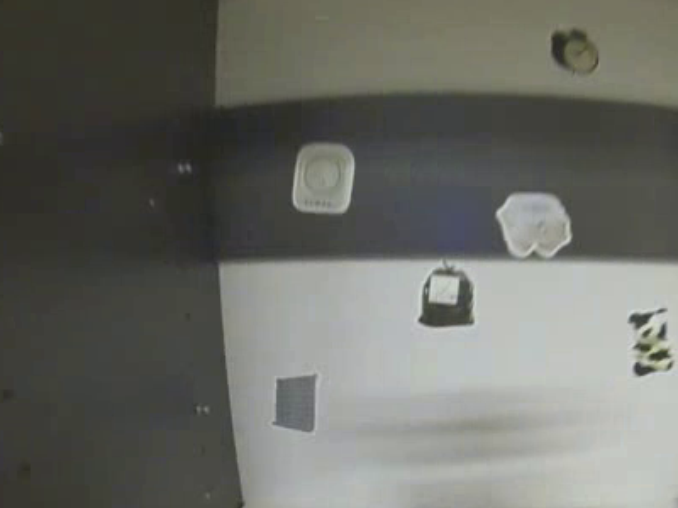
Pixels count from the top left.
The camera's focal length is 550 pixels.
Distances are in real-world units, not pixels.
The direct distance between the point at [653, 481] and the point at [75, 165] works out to 17.6 in.
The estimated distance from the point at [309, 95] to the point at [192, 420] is 9.8 in.
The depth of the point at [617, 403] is 13.4 in.
